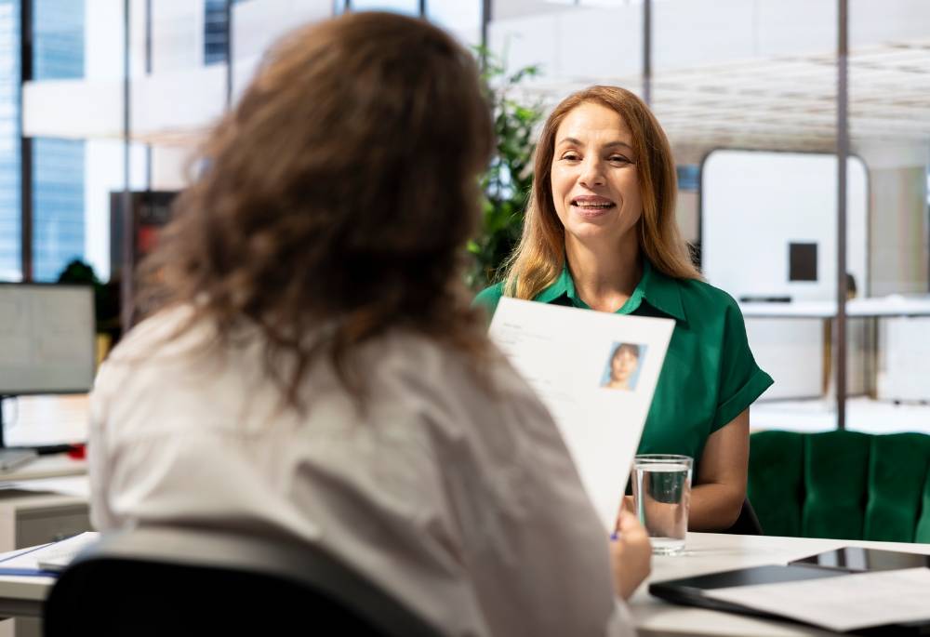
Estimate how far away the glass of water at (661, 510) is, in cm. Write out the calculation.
Edge pixels: (662, 454), (657, 554)
Physical size ≈ 14.0 cm
Size in the image = √((662 - 657)² + (554 - 454)²) = 100 px
Focal length ≈ 1170 px
Depth = focal length × physical size / size in the image = 1170 × 14.0 / 100 = 163.8 cm
